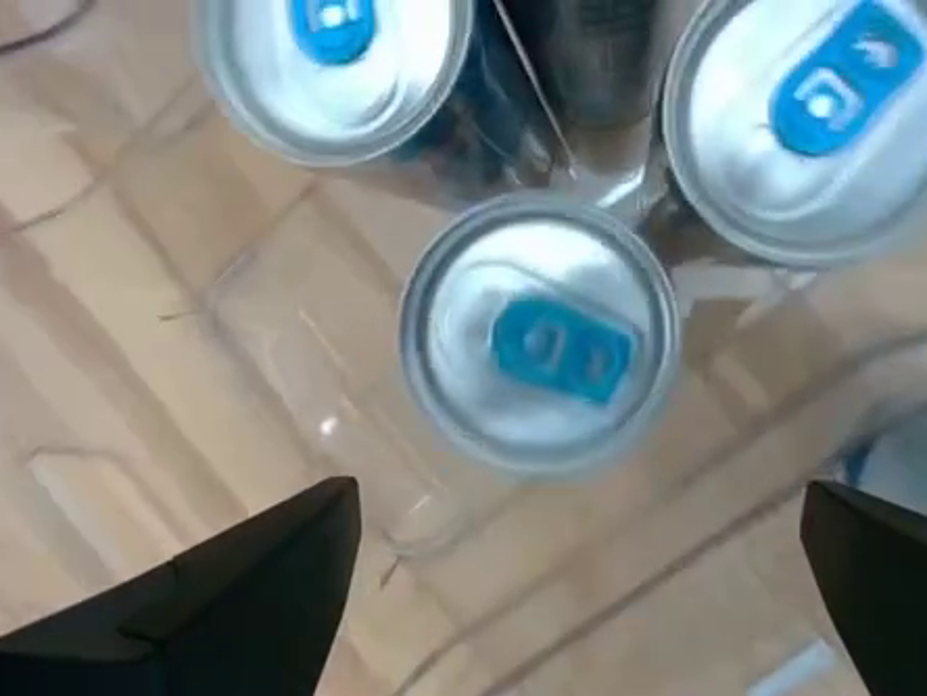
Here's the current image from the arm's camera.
As the camera sees it, on which side, left or right, is the blue-tabbed soda can @ x=378, y=86 free to be touched without a sideways swipe also catching the blue-topped can @ x=541, y=310?
=> Left.
Suppose the blue-tabbed soda can @ x=378, y=86 gets towed away from the blue-topped can @ x=541, y=310. Which side of the blue-tabbed soda can @ x=378, y=86 is at the back, right or left?
=> Right.
